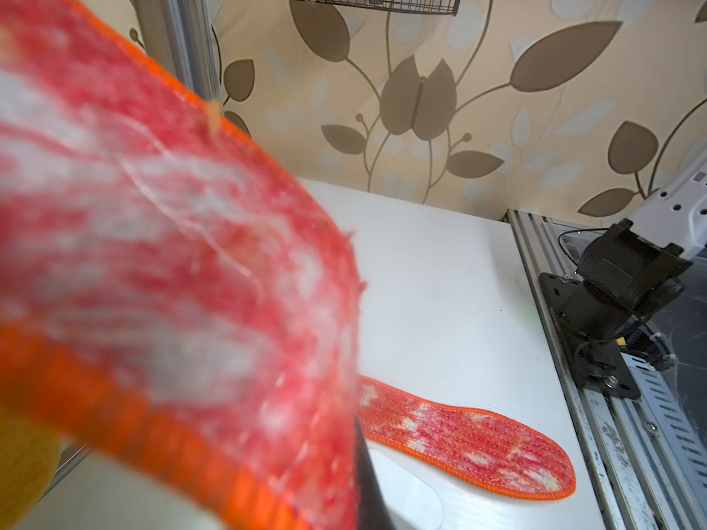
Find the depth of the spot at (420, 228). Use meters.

0.591 meters

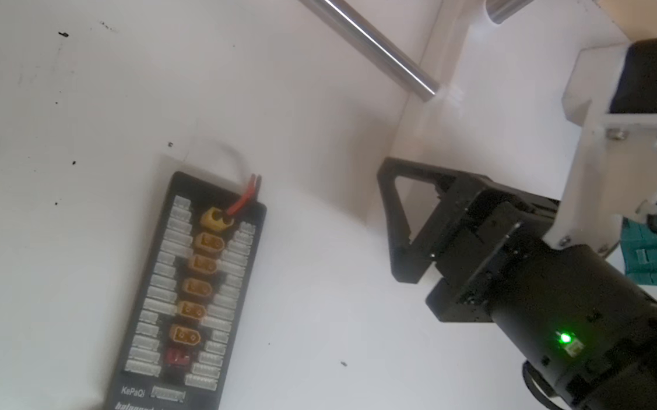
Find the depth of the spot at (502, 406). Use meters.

0.381 meters

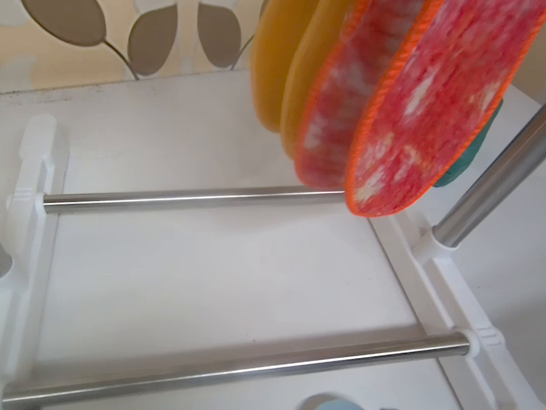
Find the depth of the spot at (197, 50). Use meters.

0.539 meters

